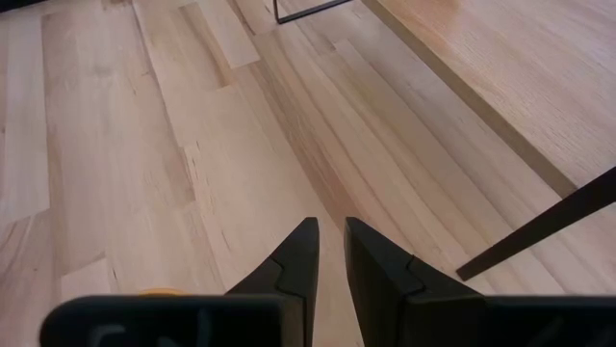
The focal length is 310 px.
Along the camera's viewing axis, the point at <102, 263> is 289 mm out.
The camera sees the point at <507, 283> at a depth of 267 mm.
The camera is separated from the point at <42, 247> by 299 mm.
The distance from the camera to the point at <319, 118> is 366 mm.
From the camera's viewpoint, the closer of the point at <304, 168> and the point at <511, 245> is the point at <511, 245>.
